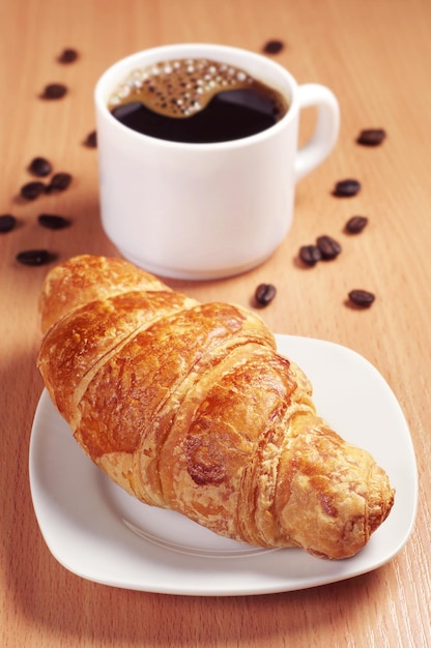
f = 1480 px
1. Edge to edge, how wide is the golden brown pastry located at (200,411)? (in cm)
roughly 7.6cm
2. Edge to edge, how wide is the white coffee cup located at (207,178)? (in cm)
roughly 10.6cm
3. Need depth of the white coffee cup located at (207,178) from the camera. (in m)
roughly 0.634m
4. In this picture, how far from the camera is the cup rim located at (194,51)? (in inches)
roughly 27.0in
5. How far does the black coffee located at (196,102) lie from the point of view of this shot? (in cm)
roughly 66.7cm
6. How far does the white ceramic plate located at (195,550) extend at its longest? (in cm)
roughly 13.8cm
